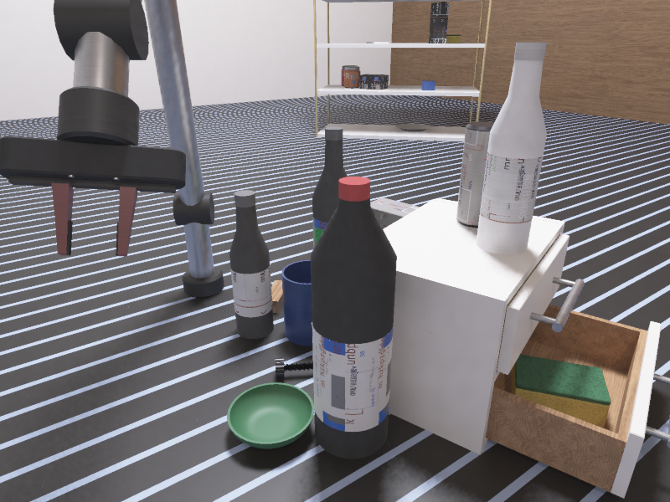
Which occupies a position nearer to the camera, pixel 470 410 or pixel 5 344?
pixel 470 410

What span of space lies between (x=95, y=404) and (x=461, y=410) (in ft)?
1.51

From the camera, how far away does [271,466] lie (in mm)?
535

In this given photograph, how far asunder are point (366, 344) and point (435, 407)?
0.15 metres

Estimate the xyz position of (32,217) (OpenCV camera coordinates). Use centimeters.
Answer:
(-81.2, -9.1, 129.3)

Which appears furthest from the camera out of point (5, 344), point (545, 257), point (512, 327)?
point (5, 344)

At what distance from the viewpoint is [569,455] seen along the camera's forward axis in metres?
0.51

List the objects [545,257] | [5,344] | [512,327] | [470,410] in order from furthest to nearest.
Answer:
[5,344] → [545,257] → [470,410] → [512,327]

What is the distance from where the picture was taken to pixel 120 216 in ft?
1.34

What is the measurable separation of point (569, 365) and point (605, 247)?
0.60 meters

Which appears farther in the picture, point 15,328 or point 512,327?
point 15,328

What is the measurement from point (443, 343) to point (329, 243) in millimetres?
177

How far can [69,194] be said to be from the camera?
40.2 centimetres

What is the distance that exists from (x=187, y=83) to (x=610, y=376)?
739 millimetres

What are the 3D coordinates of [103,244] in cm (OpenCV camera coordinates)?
(-53.7, -1.5, 111.7)

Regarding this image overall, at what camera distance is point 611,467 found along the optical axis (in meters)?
0.48

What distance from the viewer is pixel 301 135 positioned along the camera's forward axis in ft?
7.86

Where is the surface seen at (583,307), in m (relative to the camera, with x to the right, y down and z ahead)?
(0.438, 0.100, 0.851)

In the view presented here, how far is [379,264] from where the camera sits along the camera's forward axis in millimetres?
459

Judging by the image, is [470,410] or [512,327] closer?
[512,327]

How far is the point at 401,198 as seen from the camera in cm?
143.5

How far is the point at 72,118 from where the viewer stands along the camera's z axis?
388 millimetres

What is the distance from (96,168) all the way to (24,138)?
57 mm
